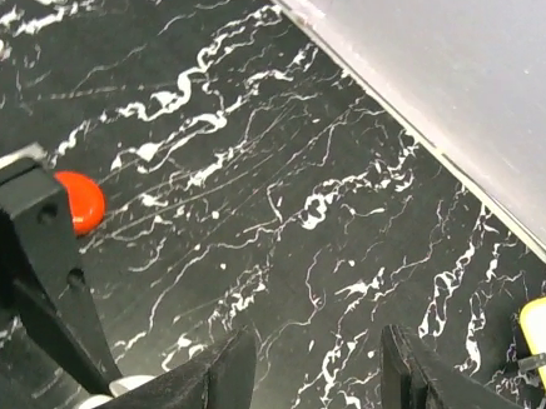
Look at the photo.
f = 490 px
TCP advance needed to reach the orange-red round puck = 205 mm.
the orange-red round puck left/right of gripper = Left.
